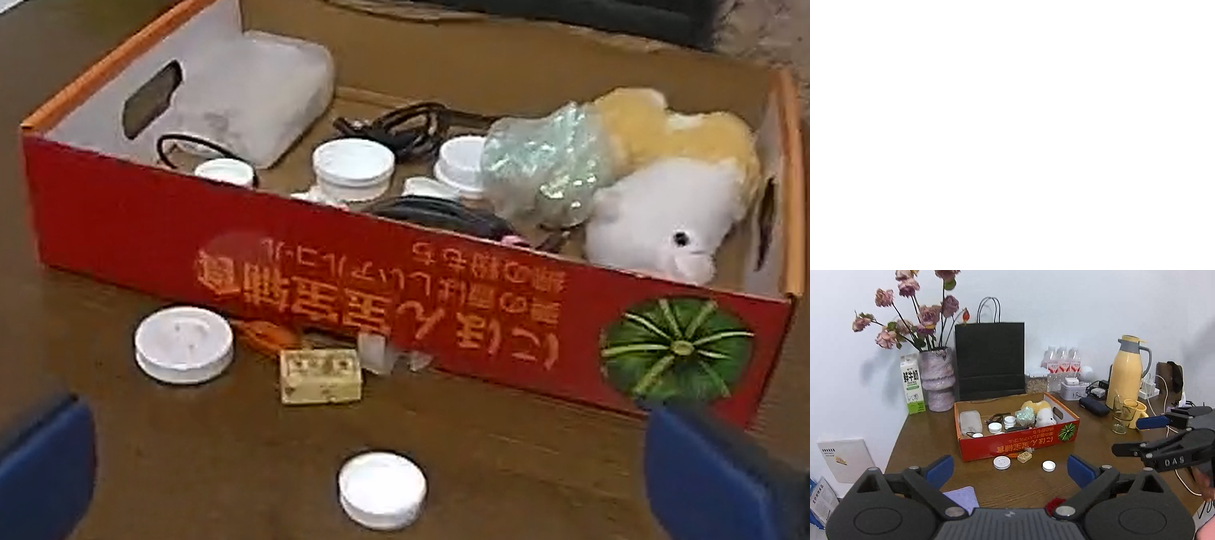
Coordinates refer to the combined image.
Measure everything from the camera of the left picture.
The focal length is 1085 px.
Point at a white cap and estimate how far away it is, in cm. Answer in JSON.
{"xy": [380, 487], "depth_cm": 37.1}
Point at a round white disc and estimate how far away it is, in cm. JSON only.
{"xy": [179, 348], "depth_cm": 43.3}
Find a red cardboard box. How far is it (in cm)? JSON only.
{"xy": [372, 261], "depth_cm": 42.1}
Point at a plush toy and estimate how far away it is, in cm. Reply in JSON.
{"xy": [664, 191], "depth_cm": 49.0}
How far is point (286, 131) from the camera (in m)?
0.58
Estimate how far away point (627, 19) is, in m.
0.66
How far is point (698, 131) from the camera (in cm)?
52.0
